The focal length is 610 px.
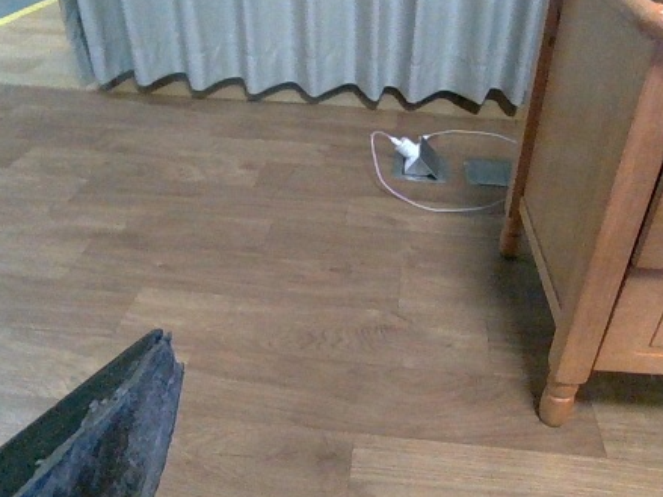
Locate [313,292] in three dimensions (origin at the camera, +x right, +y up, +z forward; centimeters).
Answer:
(-2.8, -7.0, 97.3)

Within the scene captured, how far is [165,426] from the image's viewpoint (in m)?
0.099

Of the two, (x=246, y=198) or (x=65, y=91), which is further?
(x=65, y=91)

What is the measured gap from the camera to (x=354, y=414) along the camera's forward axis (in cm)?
77.2

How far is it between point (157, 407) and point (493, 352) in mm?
816

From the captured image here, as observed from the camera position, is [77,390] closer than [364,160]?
Yes

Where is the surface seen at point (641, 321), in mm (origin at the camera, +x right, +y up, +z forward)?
(327, -77, 620)

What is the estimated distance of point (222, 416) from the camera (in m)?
0.772

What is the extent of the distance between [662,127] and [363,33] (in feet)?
3.713

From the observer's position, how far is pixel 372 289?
98.0cm

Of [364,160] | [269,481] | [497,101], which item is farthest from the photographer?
[497,101]

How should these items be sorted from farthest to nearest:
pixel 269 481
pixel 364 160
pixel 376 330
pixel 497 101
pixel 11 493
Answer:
pixel 497 101 > pixel 364 160 > pixel 376 330 > pixel 269 481 > pixel 11 493

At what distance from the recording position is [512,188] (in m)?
0.969

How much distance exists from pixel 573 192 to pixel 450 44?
940mm

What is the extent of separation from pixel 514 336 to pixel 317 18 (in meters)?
0.972

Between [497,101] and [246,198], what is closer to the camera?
[246,198]

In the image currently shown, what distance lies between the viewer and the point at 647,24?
17.26 inches

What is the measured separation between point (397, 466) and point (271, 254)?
46.3 centimetres

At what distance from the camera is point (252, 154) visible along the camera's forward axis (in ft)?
4.472

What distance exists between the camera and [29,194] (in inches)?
47.58

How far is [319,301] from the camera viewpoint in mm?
956

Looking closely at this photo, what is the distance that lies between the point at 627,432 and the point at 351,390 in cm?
35.3

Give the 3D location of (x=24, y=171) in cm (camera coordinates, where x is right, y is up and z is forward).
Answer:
(-64.1, 16.2, 128.4)
